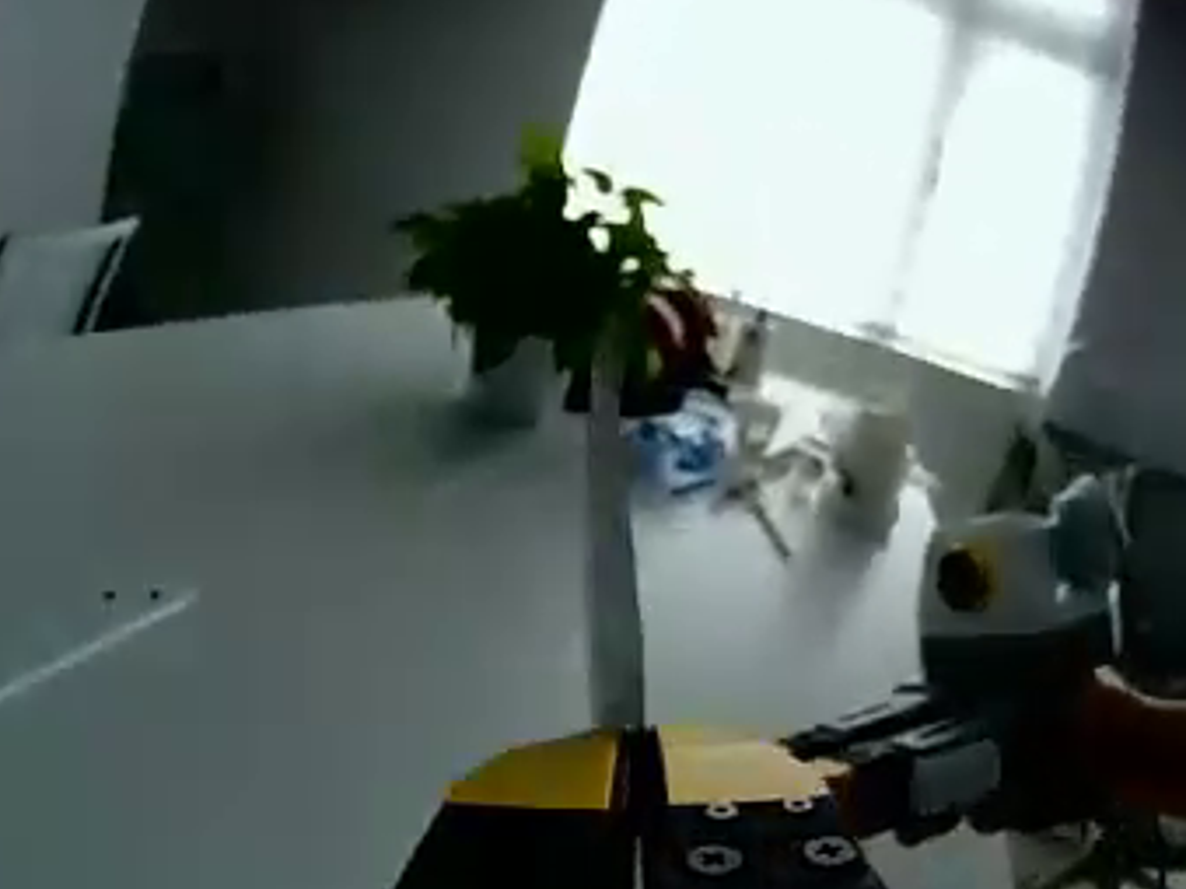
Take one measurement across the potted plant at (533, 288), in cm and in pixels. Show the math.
Real span ≈ 28.4 cm
Edges: (463, 328), (650, 224)
Span in pixels = √((650 - 463)² + (328 - 224)²) = 214 px
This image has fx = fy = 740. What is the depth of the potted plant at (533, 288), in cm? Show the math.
Depth = focal length × real span / span in pixels = 740 × 28.4 / 214 = 98.2 cm
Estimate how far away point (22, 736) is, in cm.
27.1
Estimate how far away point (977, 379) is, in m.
2.052
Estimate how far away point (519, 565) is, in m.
0.623
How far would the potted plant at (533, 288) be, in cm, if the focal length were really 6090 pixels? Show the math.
Depth = focal length × real span / span in pixels = 6090 × 28.4 / 214 = 808.2 cm
